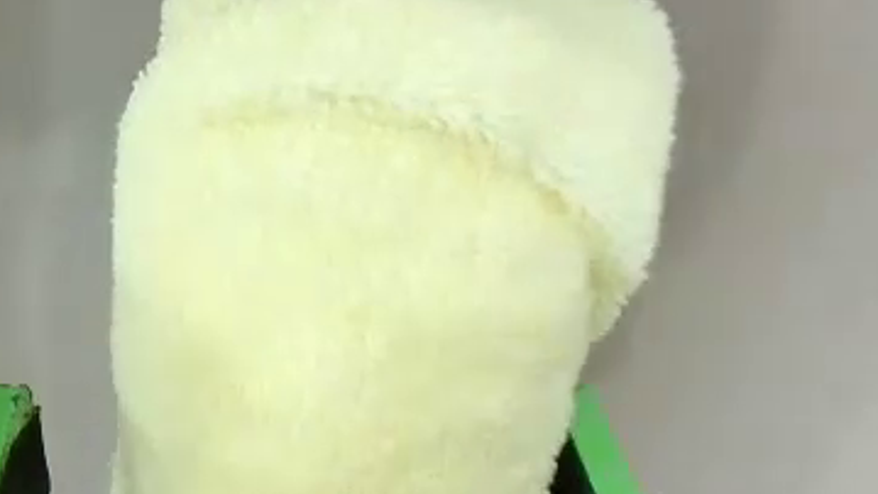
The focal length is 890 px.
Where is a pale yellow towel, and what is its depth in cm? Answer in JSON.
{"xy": [377, 299], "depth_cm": 10.2}
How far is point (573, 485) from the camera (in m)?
0.12
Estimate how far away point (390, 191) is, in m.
0.10
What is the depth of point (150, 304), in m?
0.11
